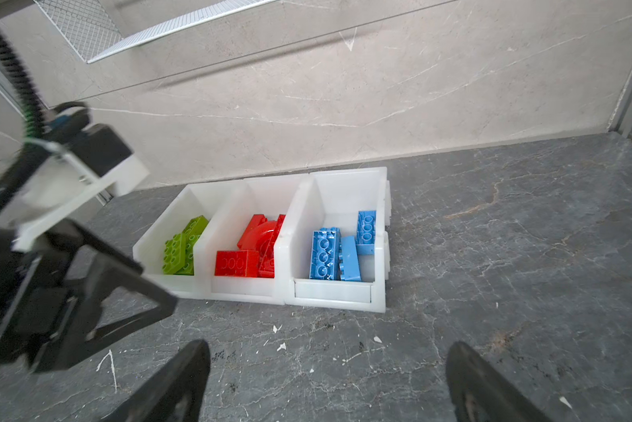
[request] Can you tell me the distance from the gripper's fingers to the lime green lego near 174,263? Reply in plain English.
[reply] About 37.4 centimeters.
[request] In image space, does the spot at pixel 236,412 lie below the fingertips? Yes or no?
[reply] Yes.
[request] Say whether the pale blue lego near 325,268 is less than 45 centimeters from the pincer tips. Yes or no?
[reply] yes
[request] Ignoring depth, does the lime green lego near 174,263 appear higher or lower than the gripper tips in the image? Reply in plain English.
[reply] In the image, the lime green lego near 174,263 appears higher than the gripper tips.
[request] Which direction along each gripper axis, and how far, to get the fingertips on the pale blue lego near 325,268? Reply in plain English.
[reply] Measured from the fingertips in gripper coordinates, the pale blue lego near 325,268 lies 0.1 centimeters left, 14.2 centimeters down and 21.0 centimeters forward.
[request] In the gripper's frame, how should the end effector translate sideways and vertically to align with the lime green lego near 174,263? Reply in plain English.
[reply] The gripper should go 22.2 centimeters left and 16.6 centimeters down.
